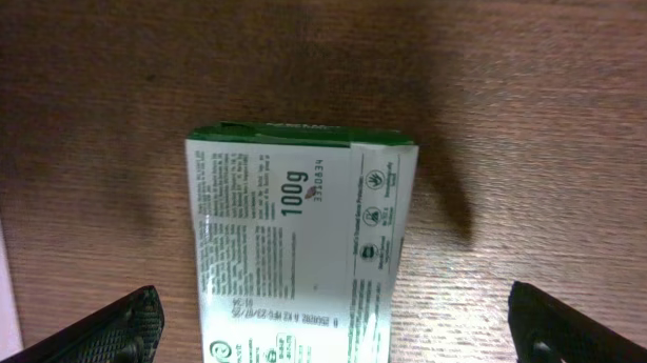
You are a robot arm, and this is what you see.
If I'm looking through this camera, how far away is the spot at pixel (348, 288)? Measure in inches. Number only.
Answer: 3.4
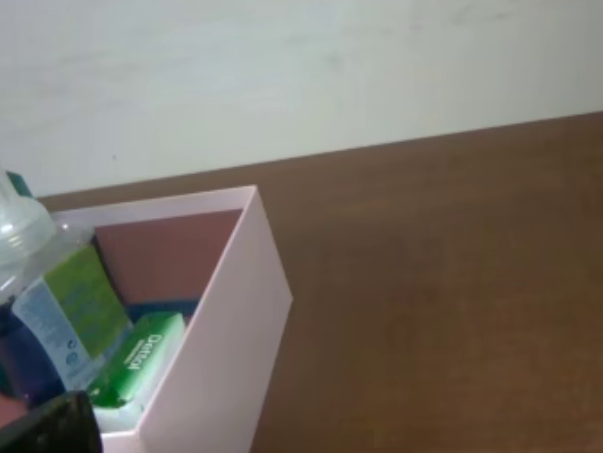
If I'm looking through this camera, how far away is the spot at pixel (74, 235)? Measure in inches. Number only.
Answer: 14.0
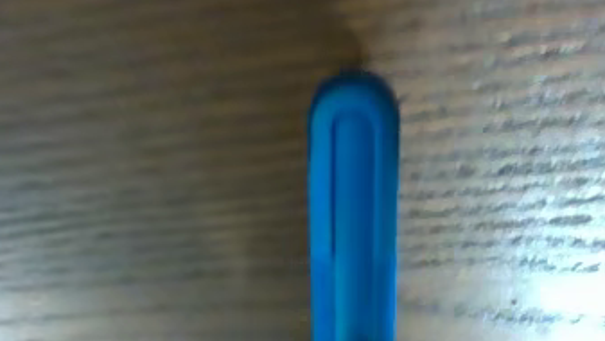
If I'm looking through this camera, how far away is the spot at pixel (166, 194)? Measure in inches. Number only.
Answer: 3.4
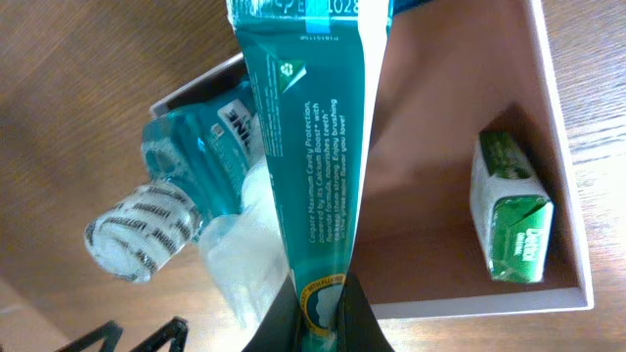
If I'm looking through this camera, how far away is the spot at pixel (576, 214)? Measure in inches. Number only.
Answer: 5.7
